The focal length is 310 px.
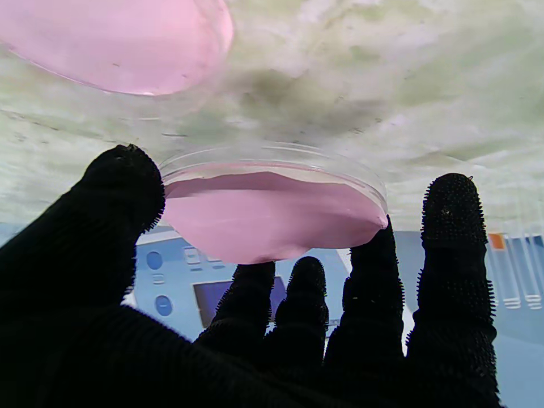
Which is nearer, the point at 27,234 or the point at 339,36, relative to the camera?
the point at 27,234

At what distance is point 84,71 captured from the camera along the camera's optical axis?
129 millimetres

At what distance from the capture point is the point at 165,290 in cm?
47.7

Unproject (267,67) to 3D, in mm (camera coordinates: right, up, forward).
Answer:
(-2, 55, 125)

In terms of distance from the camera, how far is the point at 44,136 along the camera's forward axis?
0.184 meters

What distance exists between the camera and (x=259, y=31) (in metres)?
0.109

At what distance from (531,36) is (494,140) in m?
0.084

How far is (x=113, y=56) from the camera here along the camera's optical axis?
4.76 inches

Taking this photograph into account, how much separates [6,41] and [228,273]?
0.405 meters

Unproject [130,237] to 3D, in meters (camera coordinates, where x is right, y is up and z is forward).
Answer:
(-0.033, -0.008, 0.075)

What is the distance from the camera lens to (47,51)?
12.0 centimetres

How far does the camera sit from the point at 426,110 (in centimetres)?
14.8

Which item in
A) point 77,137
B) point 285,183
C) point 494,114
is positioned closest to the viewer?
point 285,183

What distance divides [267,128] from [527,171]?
195 mm

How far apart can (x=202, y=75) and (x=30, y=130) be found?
0.118 metres

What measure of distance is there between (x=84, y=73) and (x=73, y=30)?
0.022 metres

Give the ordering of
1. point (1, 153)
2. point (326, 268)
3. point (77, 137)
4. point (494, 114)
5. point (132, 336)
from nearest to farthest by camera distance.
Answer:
point (132, 336) < point (494, 114) < point (77, 137) < point (1, 153) < point (326, 268)

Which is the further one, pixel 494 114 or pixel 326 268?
pixel 326 268

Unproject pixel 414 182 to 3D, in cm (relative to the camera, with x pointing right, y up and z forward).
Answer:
(11.3, 1.7, 24.0)

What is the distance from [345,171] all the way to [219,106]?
101mm

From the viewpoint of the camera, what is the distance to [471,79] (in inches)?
4.92

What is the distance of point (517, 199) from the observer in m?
0.276

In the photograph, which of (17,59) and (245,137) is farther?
(245,137)
